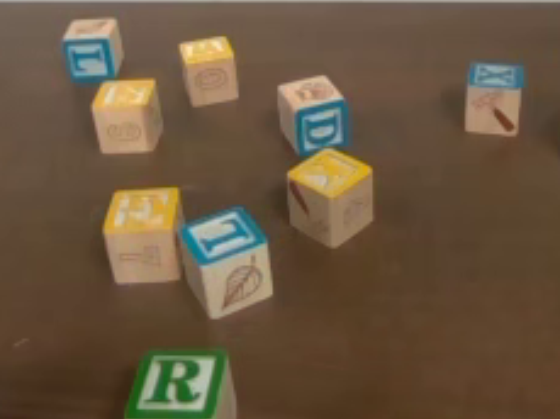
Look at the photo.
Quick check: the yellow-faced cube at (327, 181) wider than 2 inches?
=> No
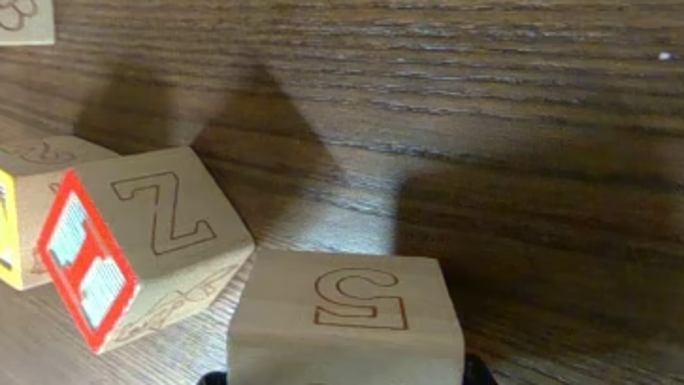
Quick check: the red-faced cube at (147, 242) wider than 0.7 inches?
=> Yes
